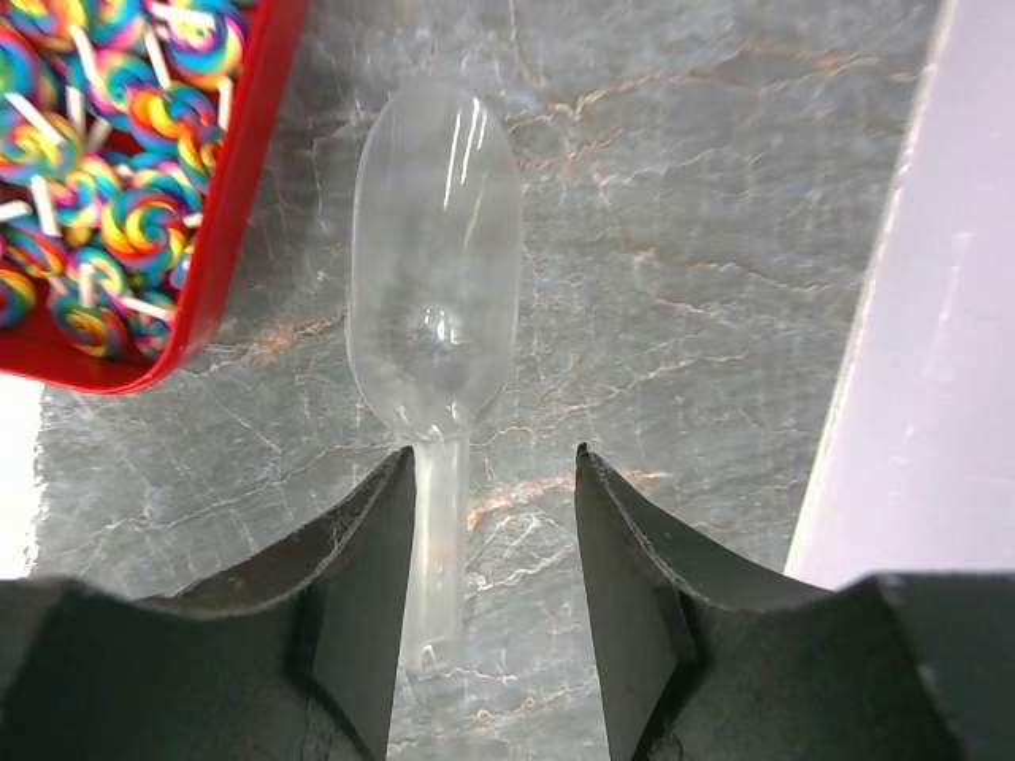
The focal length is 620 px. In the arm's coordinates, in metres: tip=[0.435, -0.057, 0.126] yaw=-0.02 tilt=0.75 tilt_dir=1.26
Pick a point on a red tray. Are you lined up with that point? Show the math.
Red tray: pixel (37, 352)
Going straight down, the gripper lands at: (426, 390)
Error right in the image ≈ -0.128 m
Error up in the image ≈ 0.022 m
Image right, in the arm's axes = (cos(yaw), sin(yaw)) = (cos(-0.02), sin(-0.02)) = (1.000, -0.020)
Image up, in the arm's axes = (-sin(yaw), cos(yaw)) = (0.020, 1.000)
Move = error right × image right + error up × image up = -0.128 × (1.000, -0.020) + 0.022 × (0.020, 1.000) = (-0.128, 0.025) m
New position = tip + move = (0.435, -0.057) + (-0.128, 0.025) = (0.307, -0.032) m
Length of the move = √((-0.128)² + 0.025²) = 0.130 m
Lined up (within 0.02 m)? 0.130 ≥ 0.02, so no
